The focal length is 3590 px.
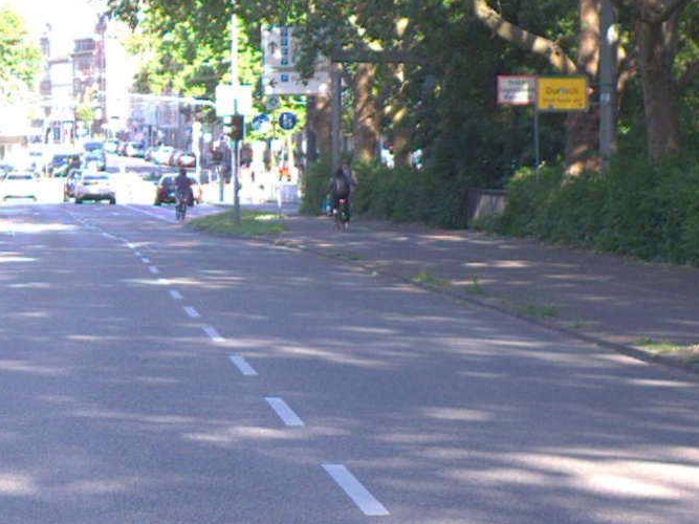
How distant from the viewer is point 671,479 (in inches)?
721

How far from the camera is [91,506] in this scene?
16.5 m

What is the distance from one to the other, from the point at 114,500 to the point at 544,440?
4.57m

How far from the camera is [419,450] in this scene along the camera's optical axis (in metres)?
19.7

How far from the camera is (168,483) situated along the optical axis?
1768cm

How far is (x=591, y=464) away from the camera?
1915cm

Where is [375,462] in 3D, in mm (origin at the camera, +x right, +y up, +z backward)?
(136, -1043, -18837)

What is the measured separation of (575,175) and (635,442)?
53845mm

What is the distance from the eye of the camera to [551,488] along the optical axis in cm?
1758

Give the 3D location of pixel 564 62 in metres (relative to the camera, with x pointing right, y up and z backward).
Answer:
(4.53, 4.20, -76.36)

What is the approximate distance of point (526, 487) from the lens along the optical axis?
17.6m

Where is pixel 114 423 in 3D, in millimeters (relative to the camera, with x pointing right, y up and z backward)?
(-1422, -978, -21744)

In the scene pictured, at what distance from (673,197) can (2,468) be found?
133 feet

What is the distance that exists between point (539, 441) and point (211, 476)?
10.2 ft

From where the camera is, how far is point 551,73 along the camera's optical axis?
252 feet

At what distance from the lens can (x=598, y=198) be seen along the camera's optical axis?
68.4 m
